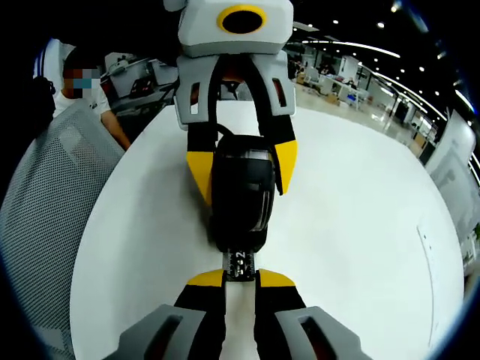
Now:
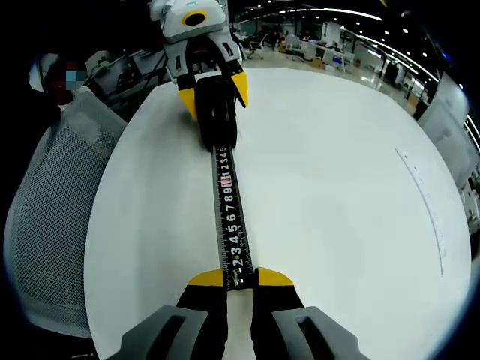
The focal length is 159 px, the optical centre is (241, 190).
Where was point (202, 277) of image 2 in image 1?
on the gripper
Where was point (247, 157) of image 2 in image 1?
hidden
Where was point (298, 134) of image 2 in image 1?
[333, 235]
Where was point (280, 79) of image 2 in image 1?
[311, 130]
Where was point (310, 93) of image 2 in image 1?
[345, 158]
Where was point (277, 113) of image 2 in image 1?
[310, 195]
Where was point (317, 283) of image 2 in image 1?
out of view
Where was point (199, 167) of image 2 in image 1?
hidden
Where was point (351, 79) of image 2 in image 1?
[363, 118]
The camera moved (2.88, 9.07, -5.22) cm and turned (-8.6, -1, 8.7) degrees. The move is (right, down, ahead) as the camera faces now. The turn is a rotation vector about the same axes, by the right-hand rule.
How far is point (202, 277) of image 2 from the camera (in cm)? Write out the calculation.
In image 1: it moves with the camera, so can't triangulate
Estimated depth ≈ 8.6 cm
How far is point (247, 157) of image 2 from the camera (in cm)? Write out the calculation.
In image 1: hidden, so can't triangulate
Estimated depth ≈ 18.7 cm
